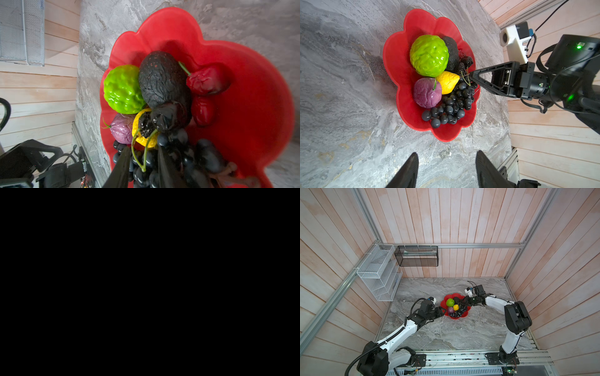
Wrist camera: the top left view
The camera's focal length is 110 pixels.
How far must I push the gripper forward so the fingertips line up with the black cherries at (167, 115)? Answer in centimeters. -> Around 1.9 centimeters forward.
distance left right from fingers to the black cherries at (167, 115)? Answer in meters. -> Something like 0.025 meters right.
